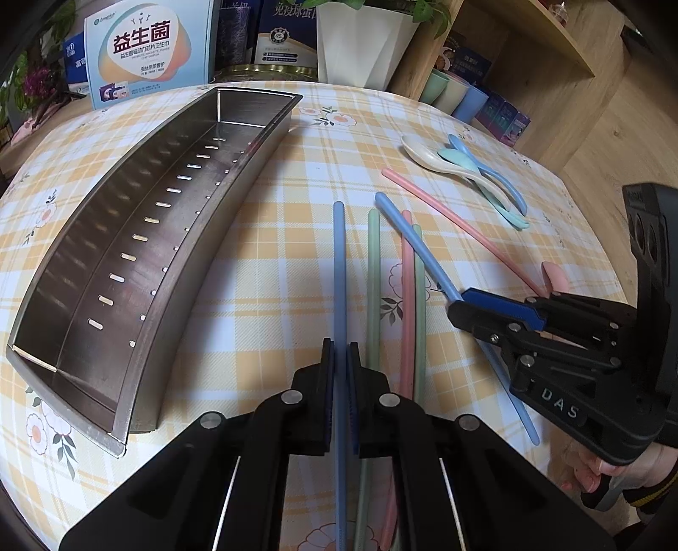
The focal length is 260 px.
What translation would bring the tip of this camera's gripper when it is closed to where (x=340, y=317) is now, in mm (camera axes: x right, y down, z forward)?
(2, -15, 11)

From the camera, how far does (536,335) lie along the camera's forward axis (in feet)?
0.33

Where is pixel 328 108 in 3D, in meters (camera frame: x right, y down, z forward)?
(-0.011, -0.226, 0.287)

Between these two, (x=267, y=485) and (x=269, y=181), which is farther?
(x=269, y=181)

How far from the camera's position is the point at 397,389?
12.7cm

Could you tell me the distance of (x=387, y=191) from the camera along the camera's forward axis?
0.21m

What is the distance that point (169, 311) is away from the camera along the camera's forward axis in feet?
0.29

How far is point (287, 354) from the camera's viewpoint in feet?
0.41

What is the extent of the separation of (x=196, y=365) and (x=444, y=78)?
0.57 meters

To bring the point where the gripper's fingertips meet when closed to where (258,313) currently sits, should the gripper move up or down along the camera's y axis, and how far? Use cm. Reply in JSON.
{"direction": "up", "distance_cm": 1.8}

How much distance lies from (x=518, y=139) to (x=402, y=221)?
0.68 m

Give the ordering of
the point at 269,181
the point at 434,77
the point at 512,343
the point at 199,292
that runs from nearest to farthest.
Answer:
1. the point at 512,343
2. the point at 199,292
3. the point at 269,181
4. the point at 434,77

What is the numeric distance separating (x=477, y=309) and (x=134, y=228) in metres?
0.23

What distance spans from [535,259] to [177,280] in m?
0.32

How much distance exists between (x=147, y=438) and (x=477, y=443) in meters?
0.14

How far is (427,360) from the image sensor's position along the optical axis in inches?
5.56

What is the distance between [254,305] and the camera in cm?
13.4

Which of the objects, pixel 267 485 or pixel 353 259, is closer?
pixel 267 485

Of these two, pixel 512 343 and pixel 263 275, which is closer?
pixel 512 343

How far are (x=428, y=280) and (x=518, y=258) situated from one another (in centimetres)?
13.5

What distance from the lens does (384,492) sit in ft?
0.32

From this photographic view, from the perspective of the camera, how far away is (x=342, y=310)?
144 millimetres

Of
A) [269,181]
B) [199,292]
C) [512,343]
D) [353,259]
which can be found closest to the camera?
[512,343]

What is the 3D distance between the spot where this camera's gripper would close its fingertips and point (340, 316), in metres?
0.02

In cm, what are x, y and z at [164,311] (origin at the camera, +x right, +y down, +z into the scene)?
(-6.5, 1.1, 8.2)

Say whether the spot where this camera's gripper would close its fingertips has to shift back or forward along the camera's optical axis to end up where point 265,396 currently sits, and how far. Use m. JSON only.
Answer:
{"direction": "back", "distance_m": 0.019}

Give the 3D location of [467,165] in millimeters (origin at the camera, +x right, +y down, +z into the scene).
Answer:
(158, -141, 265)
